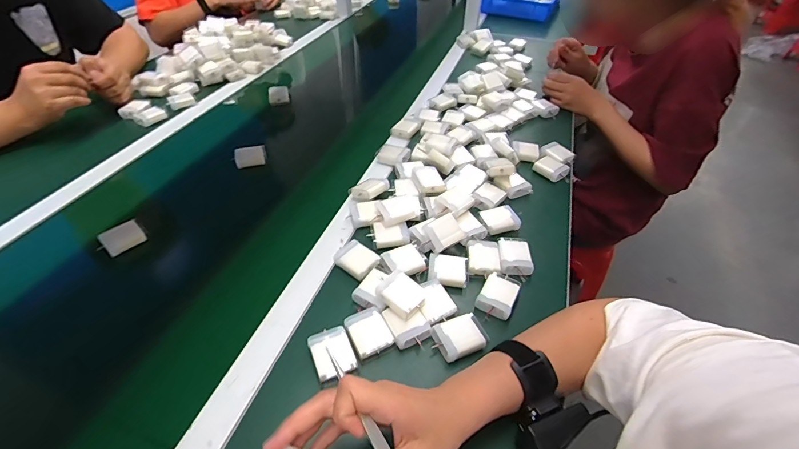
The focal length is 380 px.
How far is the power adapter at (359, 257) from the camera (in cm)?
50.2
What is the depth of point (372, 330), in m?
0.42
